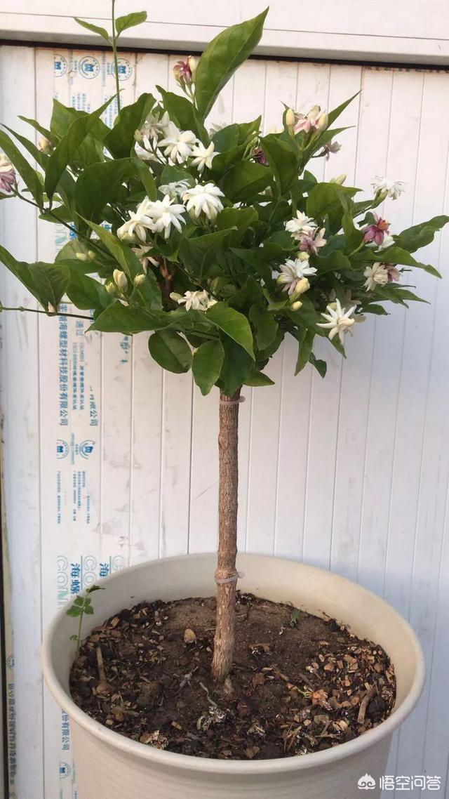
How far does the green leaf at (224, 60) extend at its longest?
About 9 cm.

The pot rim at (224, 764) — real length?
About 28 cm.

How far does the brown tree trunk at (226, 537) extend at its longest?
About 26 cm.

Which has the larger depth value, the brown tree trunk at (226, 537) or the white flower cluster at (172, 144)?
The brown tree trunk.

I'd like to know the distance between the brown tree trunk at (226, 537) and the pot rim at (224, 764).
About 21 cm.

how long the white flower cluster at (172, 144) in real life
About 6 cm.

